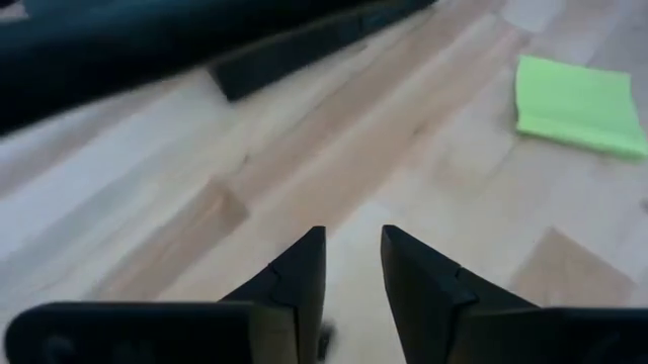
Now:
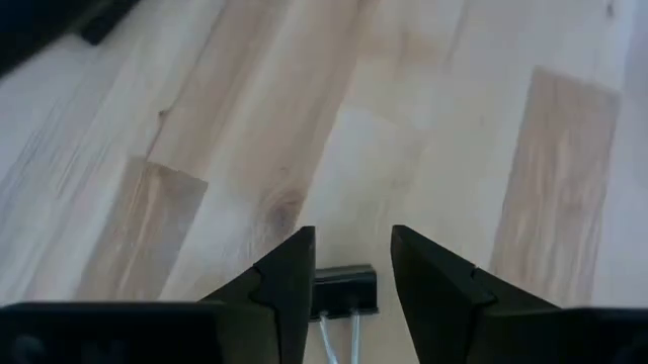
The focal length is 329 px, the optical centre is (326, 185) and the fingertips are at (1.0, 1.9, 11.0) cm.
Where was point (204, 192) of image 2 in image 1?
[245, 219]
